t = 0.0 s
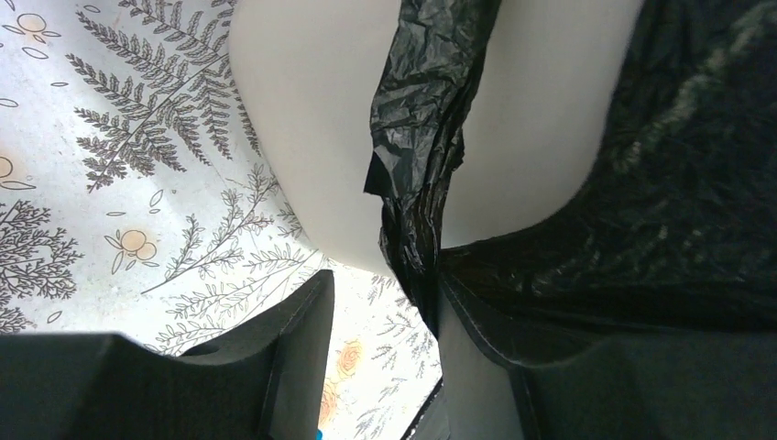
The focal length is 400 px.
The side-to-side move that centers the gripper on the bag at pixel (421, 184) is 11 mm to the right.
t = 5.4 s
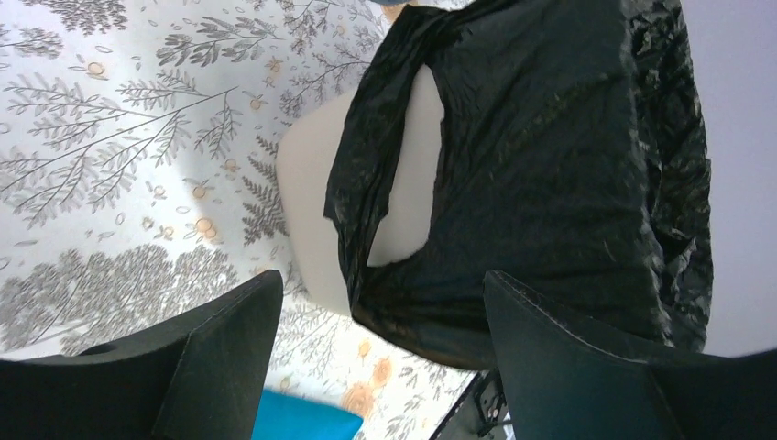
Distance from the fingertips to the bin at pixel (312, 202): 158 mm.
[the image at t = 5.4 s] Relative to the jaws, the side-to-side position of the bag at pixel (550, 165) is 65 mm to the right.
